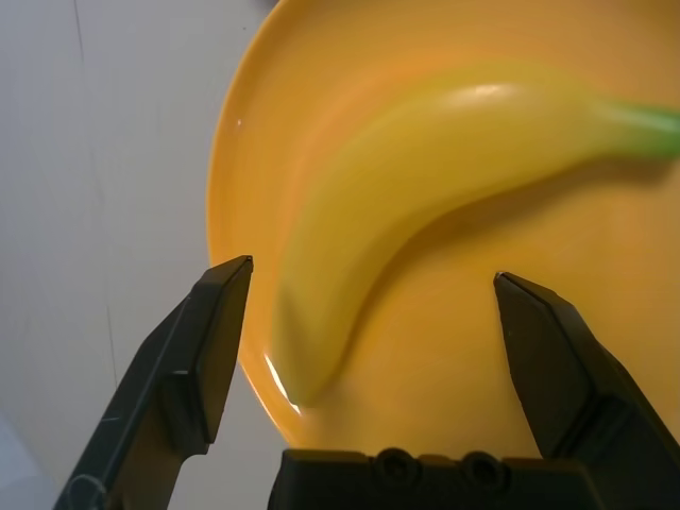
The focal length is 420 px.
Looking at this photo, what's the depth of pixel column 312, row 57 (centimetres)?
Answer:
The camera is 15.3 centimetres from pixel column 312, row 57.
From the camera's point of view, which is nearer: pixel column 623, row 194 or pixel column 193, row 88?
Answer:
That's pixel column 623, row 194.
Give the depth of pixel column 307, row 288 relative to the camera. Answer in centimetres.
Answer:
About 14.8 centimetres.
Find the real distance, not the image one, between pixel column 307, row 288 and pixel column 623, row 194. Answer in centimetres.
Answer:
Just about 9.8 centimetres.
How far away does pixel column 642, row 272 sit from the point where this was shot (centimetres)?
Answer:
Its depth is about 10.8 centimetres.
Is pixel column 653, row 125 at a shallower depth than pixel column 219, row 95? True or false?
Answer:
true
